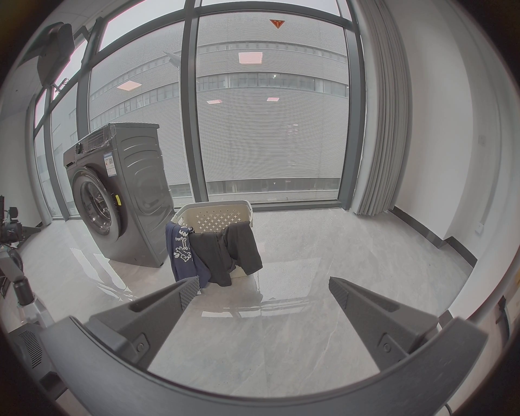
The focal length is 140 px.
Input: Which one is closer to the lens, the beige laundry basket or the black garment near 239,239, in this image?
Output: black garment
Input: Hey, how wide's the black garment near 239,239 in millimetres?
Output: 121
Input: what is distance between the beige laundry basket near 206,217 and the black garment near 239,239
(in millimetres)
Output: 340
